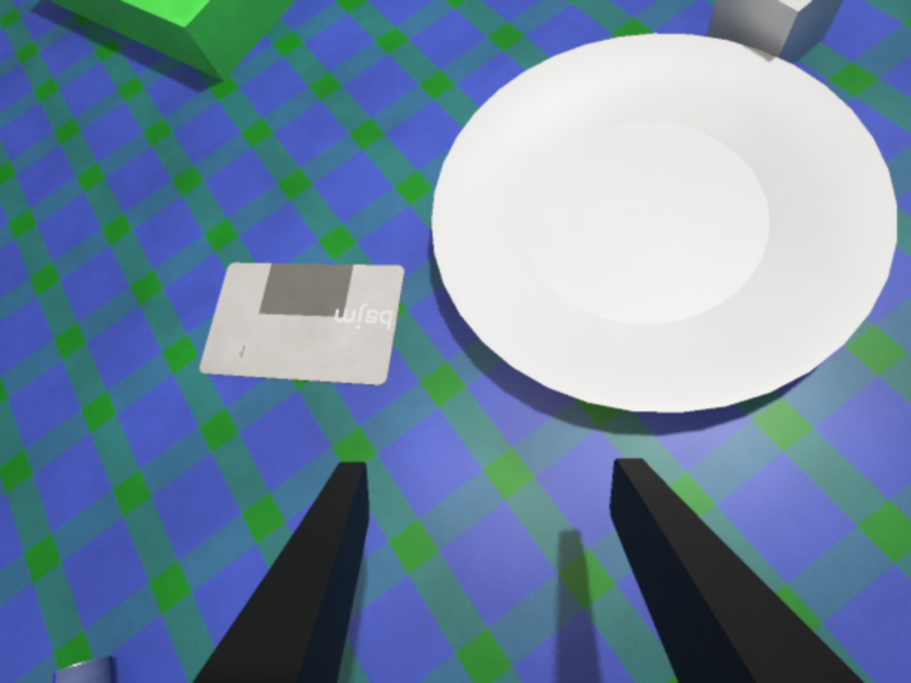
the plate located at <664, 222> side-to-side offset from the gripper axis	Right by 8 cm.
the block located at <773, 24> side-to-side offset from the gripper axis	Right by 12 cm.
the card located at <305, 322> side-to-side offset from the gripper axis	Left by 7 cm.
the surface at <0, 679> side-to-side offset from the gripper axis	Left by 18 cm.
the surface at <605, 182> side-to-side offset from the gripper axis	Right by 6 cm.
